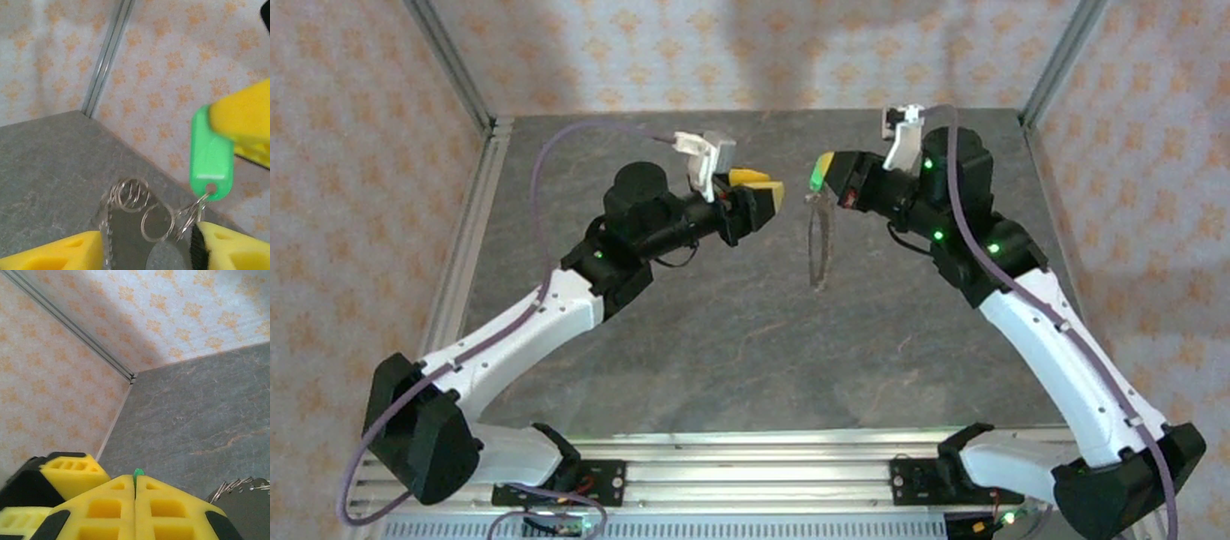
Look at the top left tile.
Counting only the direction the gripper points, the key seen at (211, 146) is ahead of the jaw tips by 4.6 cm.
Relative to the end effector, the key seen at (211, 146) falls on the right.
